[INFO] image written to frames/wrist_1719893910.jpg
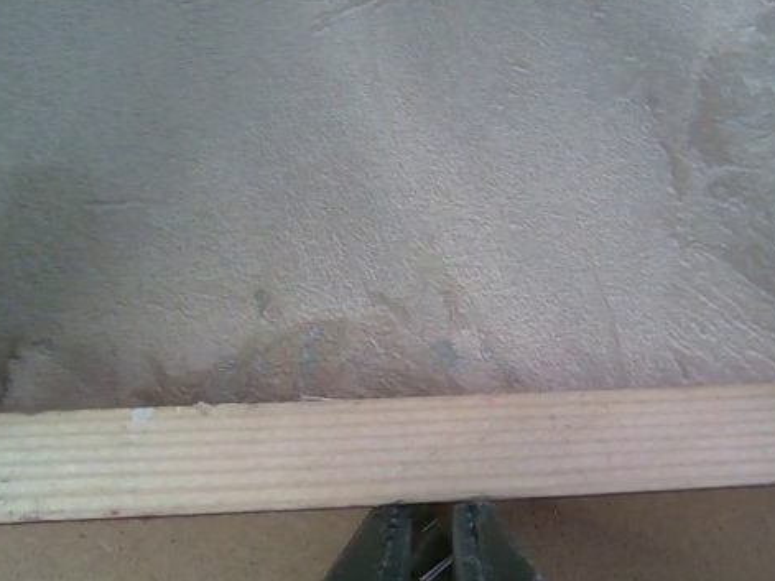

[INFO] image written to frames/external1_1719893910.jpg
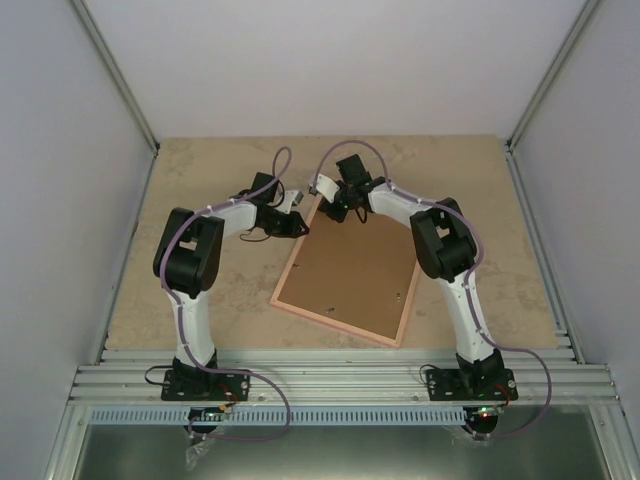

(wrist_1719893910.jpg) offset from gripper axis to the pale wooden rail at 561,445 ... 18 mm to the right / 15 mm up.
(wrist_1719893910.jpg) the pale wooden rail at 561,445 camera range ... 92 mm.
